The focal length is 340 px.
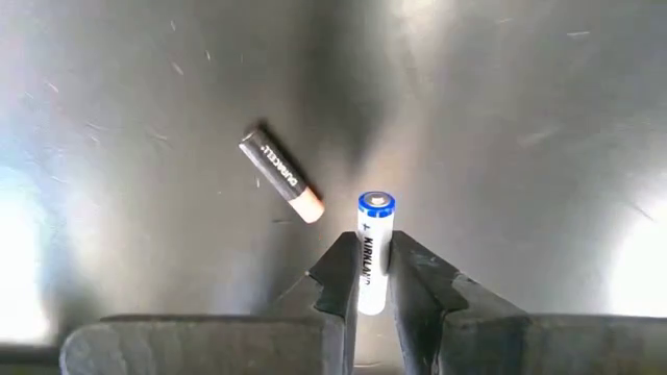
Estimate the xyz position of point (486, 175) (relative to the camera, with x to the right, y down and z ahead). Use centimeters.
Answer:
(6.3, -0.6, 14.5)

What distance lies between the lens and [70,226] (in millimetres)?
151

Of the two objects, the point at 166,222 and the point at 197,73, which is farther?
the point at 166,222

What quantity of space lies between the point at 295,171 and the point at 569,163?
115mm

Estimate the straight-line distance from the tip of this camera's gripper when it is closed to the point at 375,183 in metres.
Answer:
0.042

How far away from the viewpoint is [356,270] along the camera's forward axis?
3.36 inches

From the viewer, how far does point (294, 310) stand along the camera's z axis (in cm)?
6.0

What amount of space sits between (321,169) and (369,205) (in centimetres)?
5.1

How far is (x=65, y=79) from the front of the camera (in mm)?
118

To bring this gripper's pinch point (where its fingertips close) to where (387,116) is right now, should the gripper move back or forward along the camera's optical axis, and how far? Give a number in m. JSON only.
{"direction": "forward", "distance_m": 0.020}

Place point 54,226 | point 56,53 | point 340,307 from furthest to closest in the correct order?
point 54,226
point 56,53
point 340,307

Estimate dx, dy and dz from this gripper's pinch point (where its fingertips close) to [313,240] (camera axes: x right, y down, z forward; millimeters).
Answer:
(-22, 5, 51)

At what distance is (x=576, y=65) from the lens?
0.397ft

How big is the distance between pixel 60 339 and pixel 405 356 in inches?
8.24

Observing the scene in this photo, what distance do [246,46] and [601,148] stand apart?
146 millimetres

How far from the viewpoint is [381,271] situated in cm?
10.3

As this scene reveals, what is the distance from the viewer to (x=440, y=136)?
134 mm

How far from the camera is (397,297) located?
9.2cm

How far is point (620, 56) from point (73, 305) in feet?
0.888

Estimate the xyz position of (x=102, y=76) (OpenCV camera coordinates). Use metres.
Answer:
(-0.083, -0.040, 0.118)

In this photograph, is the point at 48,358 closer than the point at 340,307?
No

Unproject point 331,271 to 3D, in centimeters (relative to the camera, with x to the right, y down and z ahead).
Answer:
(-0.1, 1.8, 7.7)

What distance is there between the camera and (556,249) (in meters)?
0.168

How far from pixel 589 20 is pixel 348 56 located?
8.2 cm

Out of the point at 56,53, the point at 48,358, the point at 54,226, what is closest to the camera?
the point at 56,53

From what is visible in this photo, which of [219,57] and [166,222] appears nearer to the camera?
[219,57]

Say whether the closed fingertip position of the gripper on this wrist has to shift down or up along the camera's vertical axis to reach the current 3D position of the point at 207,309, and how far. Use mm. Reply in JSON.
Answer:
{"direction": "down", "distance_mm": 47}
